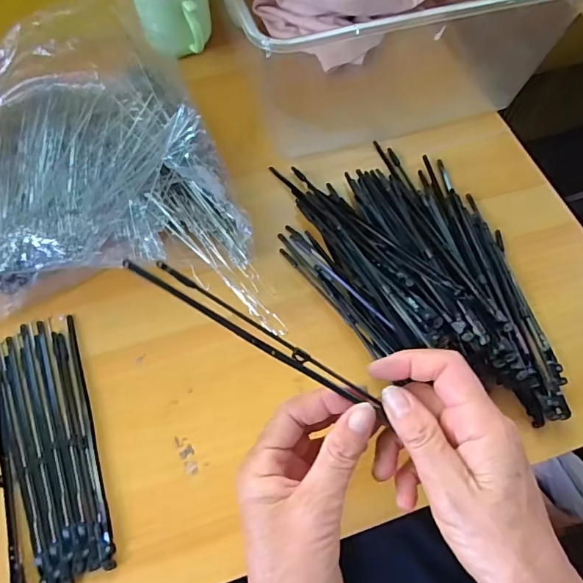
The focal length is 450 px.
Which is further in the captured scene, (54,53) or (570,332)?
(54,53)

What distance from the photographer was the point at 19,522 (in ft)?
0.985

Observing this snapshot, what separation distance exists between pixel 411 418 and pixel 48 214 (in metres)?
0.313

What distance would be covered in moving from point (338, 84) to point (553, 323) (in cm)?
32.6

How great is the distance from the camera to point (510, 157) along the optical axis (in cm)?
45.7

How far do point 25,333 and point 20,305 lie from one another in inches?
0.93

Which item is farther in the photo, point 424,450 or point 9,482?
point 9,482

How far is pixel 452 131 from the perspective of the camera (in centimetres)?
46.5

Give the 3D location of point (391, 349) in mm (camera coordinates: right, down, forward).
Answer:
(78, 45, 353)

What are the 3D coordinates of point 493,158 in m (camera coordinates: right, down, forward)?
(0.200, -0.132, 0.455)

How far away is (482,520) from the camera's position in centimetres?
20.9

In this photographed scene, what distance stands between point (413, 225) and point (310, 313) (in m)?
0.119

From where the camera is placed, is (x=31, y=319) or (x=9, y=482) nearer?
(x=9, y=482)

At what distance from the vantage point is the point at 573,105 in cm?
106.6

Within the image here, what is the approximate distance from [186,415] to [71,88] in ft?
1.006

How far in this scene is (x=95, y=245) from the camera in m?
0.359

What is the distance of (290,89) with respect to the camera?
0.487 m

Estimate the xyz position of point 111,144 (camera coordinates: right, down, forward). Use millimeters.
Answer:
(-159, -129, 401)

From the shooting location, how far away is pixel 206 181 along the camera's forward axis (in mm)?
407

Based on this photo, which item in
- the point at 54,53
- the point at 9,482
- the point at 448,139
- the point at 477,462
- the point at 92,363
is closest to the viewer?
the point at 477,462

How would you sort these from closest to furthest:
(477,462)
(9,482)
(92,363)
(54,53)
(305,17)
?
(477,462) < (9,482) < (92,363) < (54,53) < (305,17)

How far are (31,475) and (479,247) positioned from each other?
1.289 feet

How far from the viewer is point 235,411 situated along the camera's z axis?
34.1 centimetres
